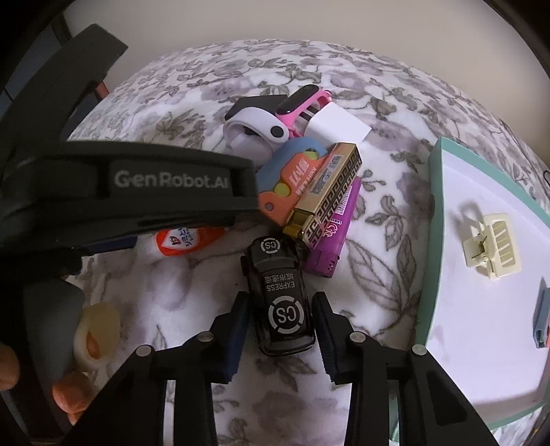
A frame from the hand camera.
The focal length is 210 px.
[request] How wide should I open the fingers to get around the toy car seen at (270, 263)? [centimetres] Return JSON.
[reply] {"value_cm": 2.9}
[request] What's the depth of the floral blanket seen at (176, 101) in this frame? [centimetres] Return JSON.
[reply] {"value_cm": 23.0}
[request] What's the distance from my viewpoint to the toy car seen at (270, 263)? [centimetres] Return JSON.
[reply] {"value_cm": 11.4}
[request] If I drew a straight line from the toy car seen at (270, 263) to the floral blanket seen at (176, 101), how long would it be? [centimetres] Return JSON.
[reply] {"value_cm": 28.4}
